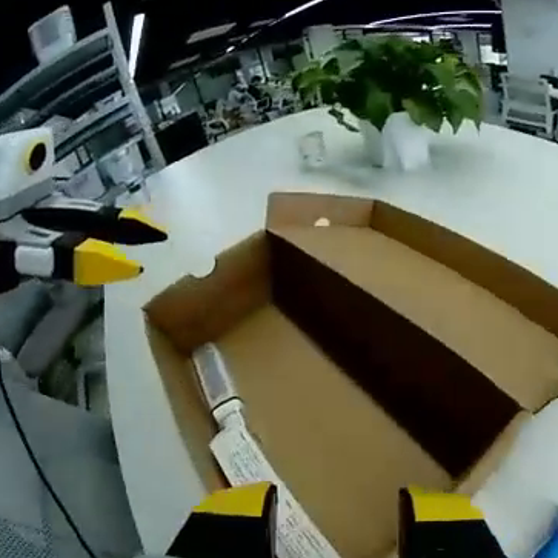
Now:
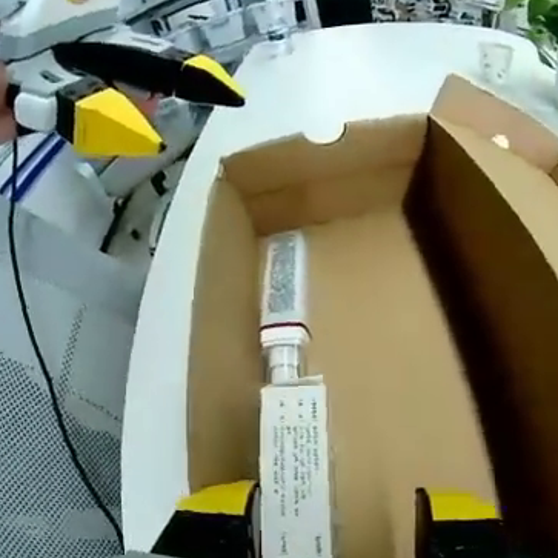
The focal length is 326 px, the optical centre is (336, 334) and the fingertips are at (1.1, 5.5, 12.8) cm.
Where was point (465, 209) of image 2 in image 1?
[316, 283]
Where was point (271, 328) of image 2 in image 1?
[217, 407]
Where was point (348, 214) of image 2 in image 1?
[238, 321]
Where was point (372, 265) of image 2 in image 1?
[269, 347]
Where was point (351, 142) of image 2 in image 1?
[222, 269]
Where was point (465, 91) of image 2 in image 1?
[285, 201]
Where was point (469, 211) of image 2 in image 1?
[319, 283]
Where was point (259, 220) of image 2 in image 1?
[180, 345]
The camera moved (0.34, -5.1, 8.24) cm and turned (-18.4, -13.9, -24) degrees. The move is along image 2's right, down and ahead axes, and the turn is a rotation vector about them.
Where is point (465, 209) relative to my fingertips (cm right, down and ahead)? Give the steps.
Match in image 1: (316, 283)
Lens distortion: too large to triangulate
Estimated depth ≈ 18.2 cm
Right of the camera ≈ 8.0 cm
Down from the camera ≈ -7.8 cm
Offset = (right, down, depth) - fingertips = (8.0, -7.8, 18.2) - (1.1, 5.5, 12.8) = (6.9, -13.3, 5.4) cm
Between the fingers? no
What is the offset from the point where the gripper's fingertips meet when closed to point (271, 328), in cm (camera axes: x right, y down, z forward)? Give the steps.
Match in image 1: (217, 407)
Lens distortion: small
With the camera's turn undone = (217, 407) rotated by (18.4, 13.9, 24) degrees = (302, 267)
Disparity in y = 267 - 328 = -61 px
Pixels from centre = 267 - 334 = -67 px
Depth = (focal length × move down - pixels from centre × move ahead) / disparity = (326 × (-5.1) - (-67) × 8.24) / (-61) = (-1662.6 - (-552.08)) / (-61) = -1110.52 / (-61) = 18.2 cm
Right of the camera = (x - centre x) × depth / focal length = (271 - 336) × 18.2 / 326 = -3.6 cm
Down from the camera = (y - centre y) × depth / focal length = (328 - 334) × 18.2 / 326 = -0.3 cm
Offset = (right, down, depth) - fingertips = (-3.6, -0.3, 18.2) - (1.1, 5.5, 12.8) = (-4.7, -5.8, 5.4) cm
Between the fingers? no
